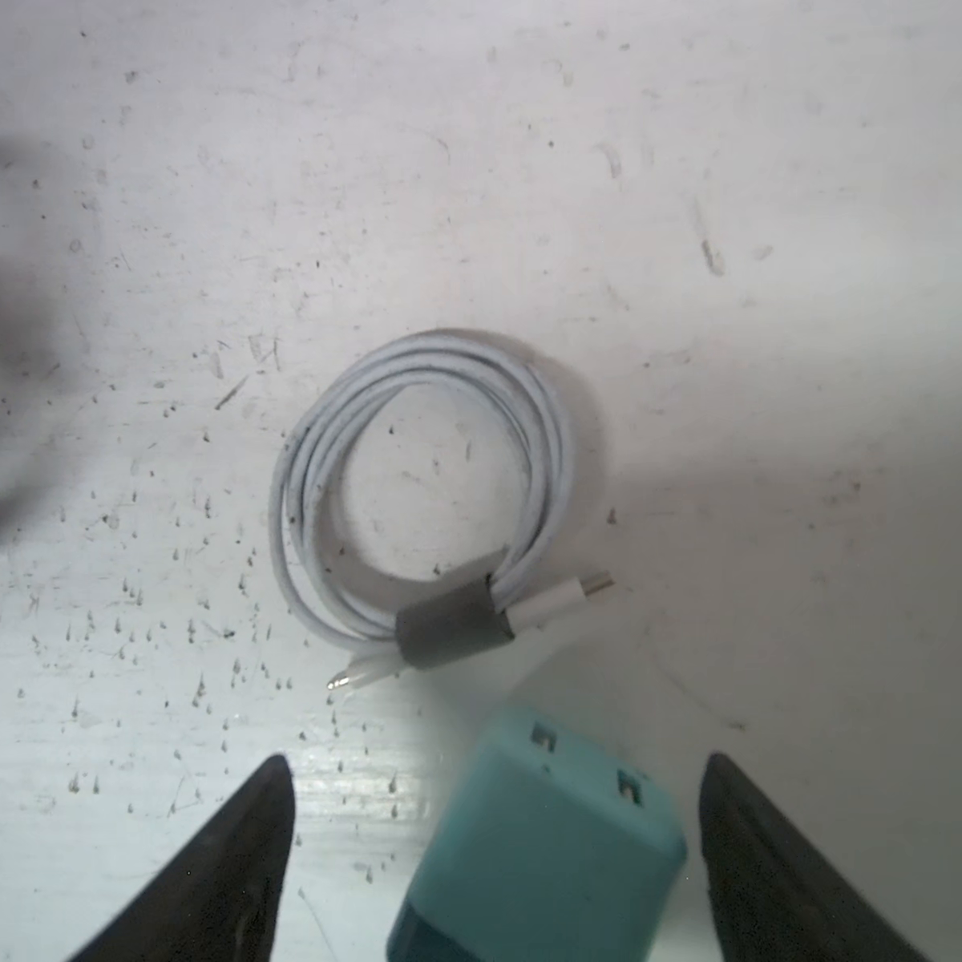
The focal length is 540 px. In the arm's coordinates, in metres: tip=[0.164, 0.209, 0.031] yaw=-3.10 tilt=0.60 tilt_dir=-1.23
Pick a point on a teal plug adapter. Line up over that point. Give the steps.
Teal plug adapter: pixel (540, 850)
Where the gripper would land: (500, 782)
Error right in the image ≈ 0.008 m
Error up in the image ≈ -0.009 m
Image right, in the arm's axes = (cos(yaw), sin(yaw)) = (cos(-3.10), sin(-3.10)) = (-0.999, -0.042)
Image up, in the arm's axes = (-sin(yaw), cos(yaw)) = (0.042, -0.999)
Move = error right × image right + error up × image up = 0.008 × (-0.999, -0.042) + (-0.009) × (0.042, -0.999) = (-0.008, 0.009) m
Target = tip + move = (0.164, 0.209) + (-0.008, 0.009) = (0.156, 0.218) m
Distance to move = √((-0.008)² + 0.009²) = 0.012 m
Lined up already (within 0.02 m)? 0.012 < 0.02, so yes
